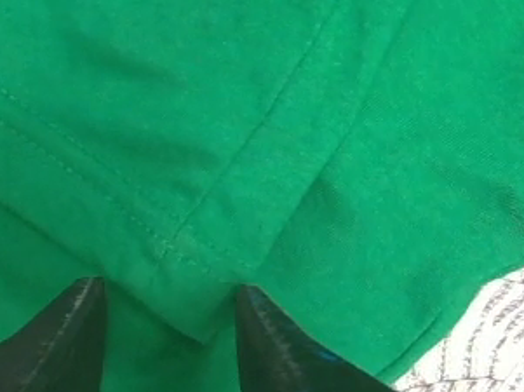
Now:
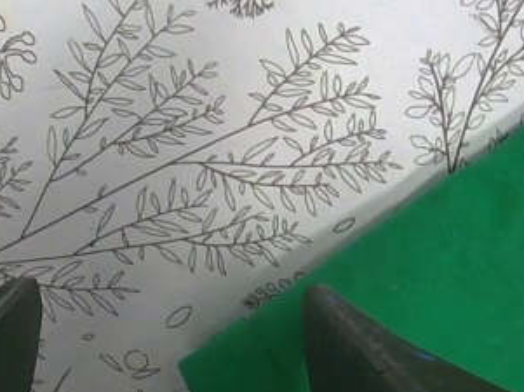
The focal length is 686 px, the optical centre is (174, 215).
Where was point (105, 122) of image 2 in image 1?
out of view
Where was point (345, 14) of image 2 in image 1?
out of view
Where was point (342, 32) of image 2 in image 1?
out of view
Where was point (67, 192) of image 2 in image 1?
out of view
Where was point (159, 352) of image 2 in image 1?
out of view
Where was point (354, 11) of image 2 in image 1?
out of view
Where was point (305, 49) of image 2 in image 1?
out of view
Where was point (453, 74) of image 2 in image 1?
out of view
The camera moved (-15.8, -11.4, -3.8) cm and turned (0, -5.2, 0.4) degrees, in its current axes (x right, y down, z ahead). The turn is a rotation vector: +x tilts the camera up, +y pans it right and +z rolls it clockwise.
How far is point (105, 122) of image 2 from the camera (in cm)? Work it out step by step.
In image 1: out of view, so can't triangulate
Depth by eye ≈ 16.4 cm
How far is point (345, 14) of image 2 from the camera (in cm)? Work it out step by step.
In image 1: out of view, so can't triangulate
Depth by eye ≈ 15.7 cm
